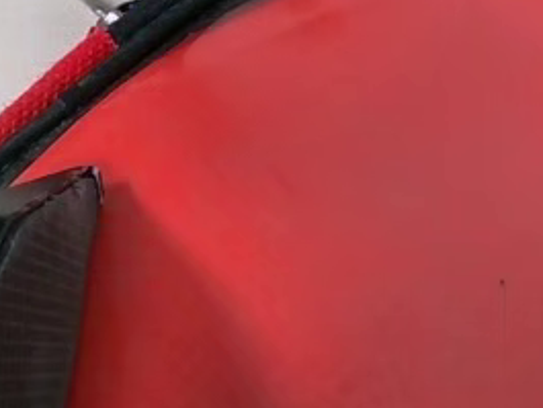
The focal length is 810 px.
depth reading for the surface at (95, 232):
10.1cm
spatial distance the surface at (312, 126) to the surface at (187, 148):
1.7cm
the surface at (285, 128) distance from viewpoint:
10.6cm
the surface at (312, 126) depth:
10.6cm
the surface at (296, 1) depth estimate:
11.1cm
lens-to-surface at (289, 388) distance:
9.4cm
